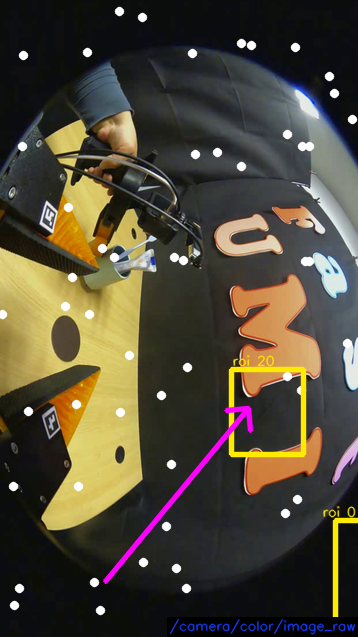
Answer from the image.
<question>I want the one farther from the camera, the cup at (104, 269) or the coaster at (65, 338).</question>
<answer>cup</answer>
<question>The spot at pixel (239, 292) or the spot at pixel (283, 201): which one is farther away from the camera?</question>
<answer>spot at pixel (283, 201)</answer>
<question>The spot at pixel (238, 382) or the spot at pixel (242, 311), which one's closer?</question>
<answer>spot at pixel (238, 382)</answer>
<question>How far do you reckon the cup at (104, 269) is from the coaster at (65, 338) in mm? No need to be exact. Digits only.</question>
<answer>154</answer>
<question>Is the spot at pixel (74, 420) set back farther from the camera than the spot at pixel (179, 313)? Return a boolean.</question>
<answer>false</answer>
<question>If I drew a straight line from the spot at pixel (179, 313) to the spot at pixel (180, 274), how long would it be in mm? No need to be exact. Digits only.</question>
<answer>174</answer>
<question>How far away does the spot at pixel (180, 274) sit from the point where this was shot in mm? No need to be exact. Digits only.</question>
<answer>713</answer>
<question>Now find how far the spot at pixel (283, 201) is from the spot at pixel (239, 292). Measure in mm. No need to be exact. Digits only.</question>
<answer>706</answer>
